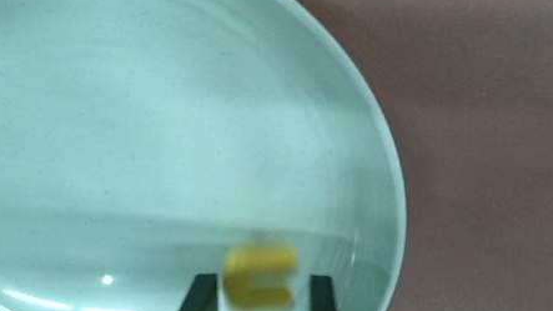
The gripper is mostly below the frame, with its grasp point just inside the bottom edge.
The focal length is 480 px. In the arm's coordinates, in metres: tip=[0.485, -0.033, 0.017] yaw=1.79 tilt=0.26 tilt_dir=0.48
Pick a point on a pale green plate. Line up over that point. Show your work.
Pale green plate: at (124, 109)
Going straight down, the gripper lands at: (265, 305)
Gap right in the picture ≈ -0.043 m
Gap up in the picture ≈ 0.066 m
Picture right, in the arm's axes = (cos(yaw), sin(yaw)) = (cos(1.79), sin(1.79)) = (-0.217, 0.976)
Picture up, in the arm's axes = (-sin(yaw), cos(yaw)) = (-0.976, -0.217)
Move = gap right · picture right + gap up · picture up = -0.043 · (-0.217, 0.976) + 0.066 · (-0.976, -0.217) = (-0.055, -0.056) m
New position = tip + move = (0.485, -0.033) + (-0.055, -0.056) = (0.430, -0.089) m
Distance to move = √((-0.055)² + (-0.056)²) = 0.078 m
Lined up before the move (within 0.02 m)? 0.078 ≥ 0.02, so no
